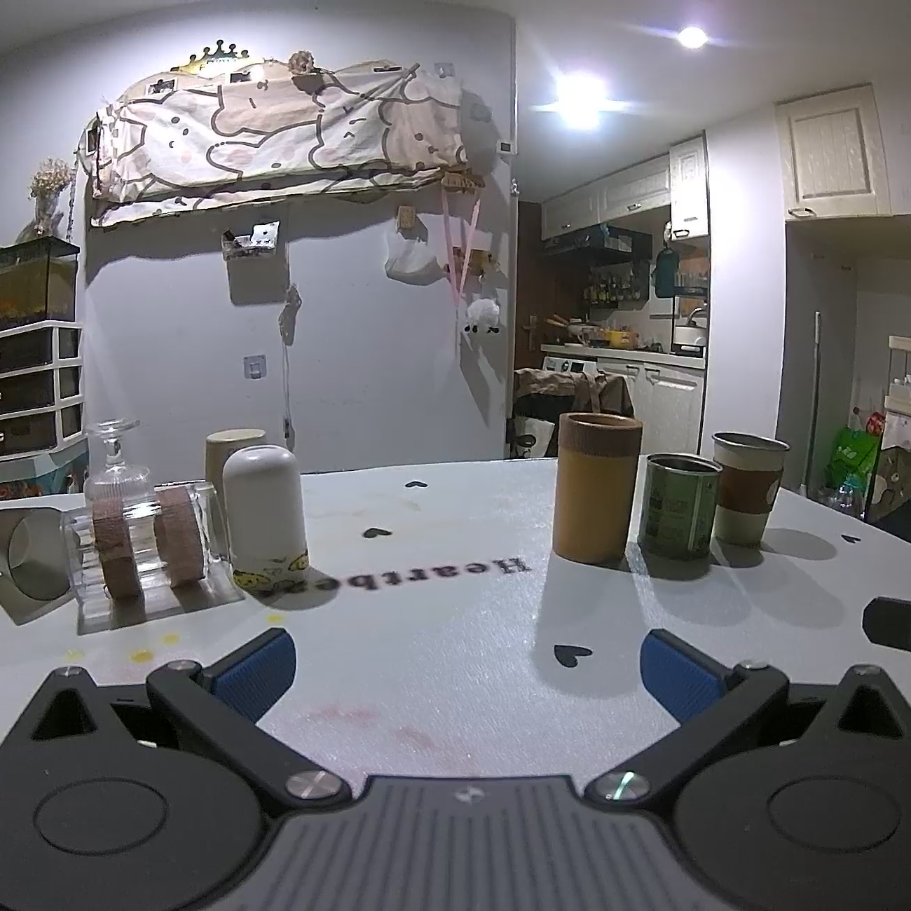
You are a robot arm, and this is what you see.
How much distance separates the camera from the metal cup at (21, 551)?
[1] 28.9 cm
[2] 55.7 cm
[3] 107.5 cm
[4] 207.2 cm
[1] 28.9 cm

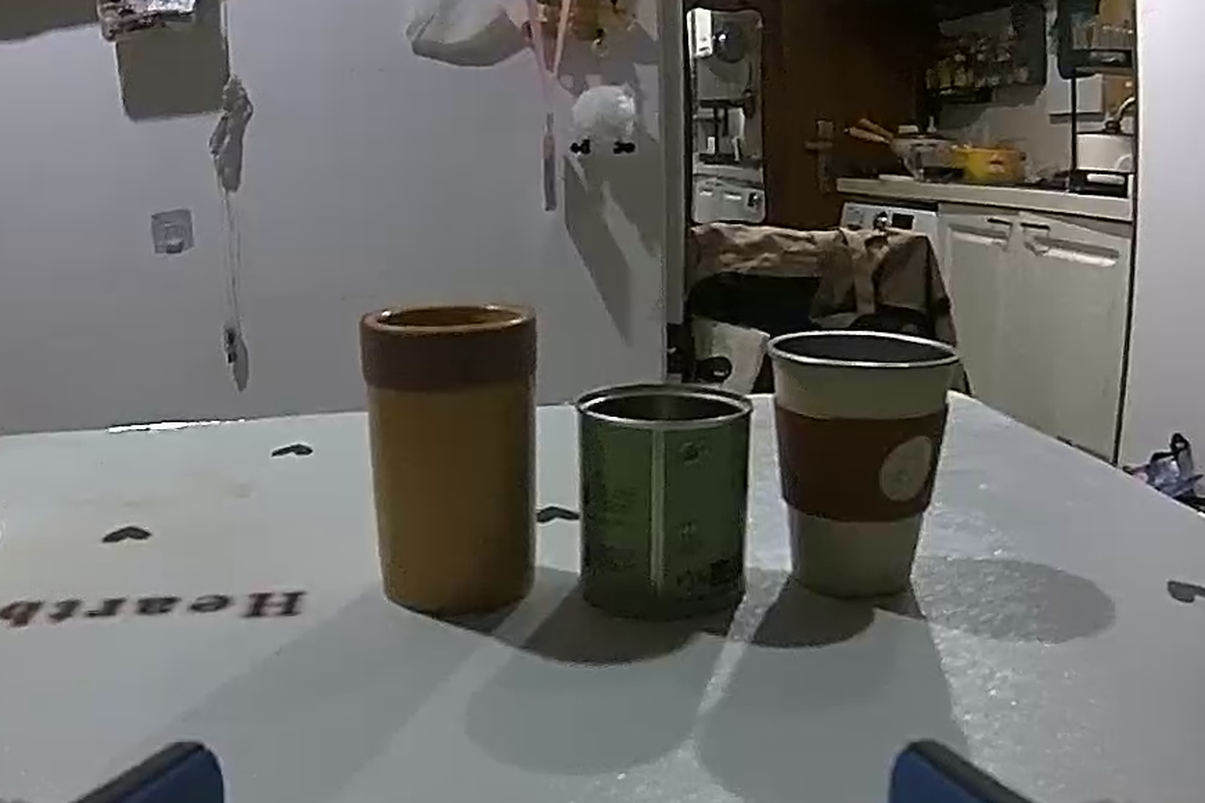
How much distance separates the camera from the sleeved paper cup at (860, 460)?
[1] 81.8 cm
[2] 164.8 cm
[3] 40.6 cm
[3] 40.6 cm

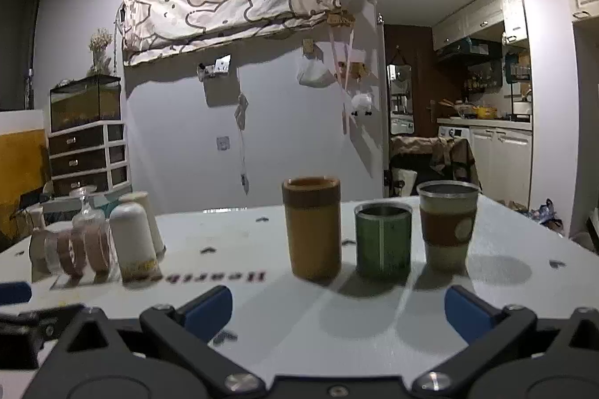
How much distance separates the camera from the green cup at (383, 239)?
[1] 18.4 cm
[2] 8.9 cm
[3] 4.3 cm
[4] 38.3 cm
[4] 38.3 cm

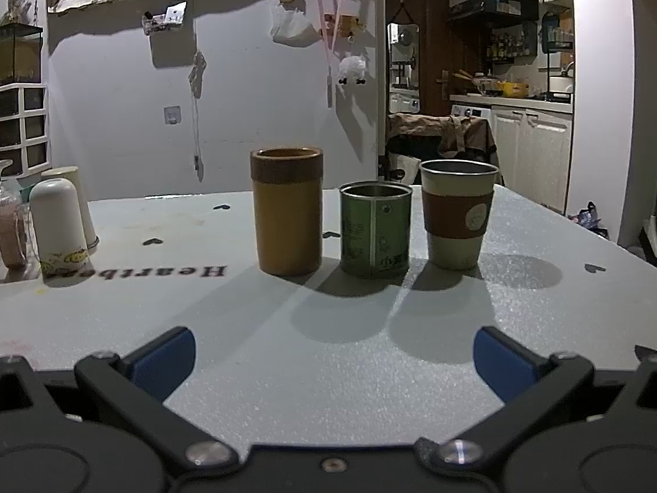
How much distance separates the camera from the sleeved paper cup at (456, 213)?
[1] 21.2 cm
[2] 41.0 cm
[3] 5.7 cm
[4] 11.0 cm
[2] 41.0 cm

